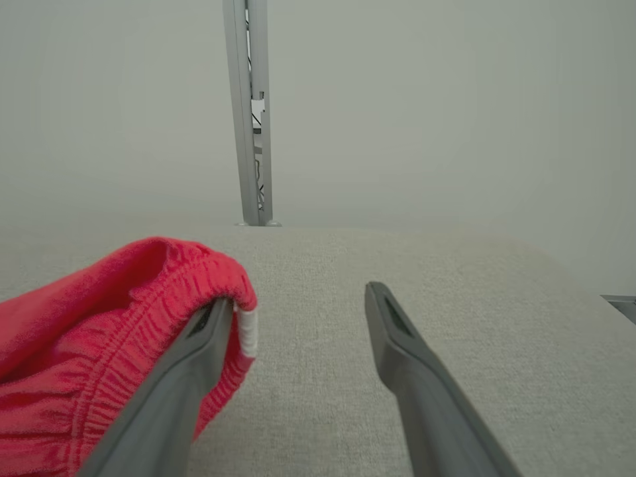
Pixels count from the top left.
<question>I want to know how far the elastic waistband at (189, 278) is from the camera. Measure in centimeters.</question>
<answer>9.3</answer>
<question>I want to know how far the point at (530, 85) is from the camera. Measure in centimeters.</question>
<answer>62.1</answer>
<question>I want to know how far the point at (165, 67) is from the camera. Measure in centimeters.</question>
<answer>59.0</answer>
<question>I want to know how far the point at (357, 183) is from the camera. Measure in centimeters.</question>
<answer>70.6</answer>
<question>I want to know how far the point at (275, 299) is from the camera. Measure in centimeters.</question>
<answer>28.5</answer>
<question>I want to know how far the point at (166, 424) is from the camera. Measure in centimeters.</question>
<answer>5.9</answer>
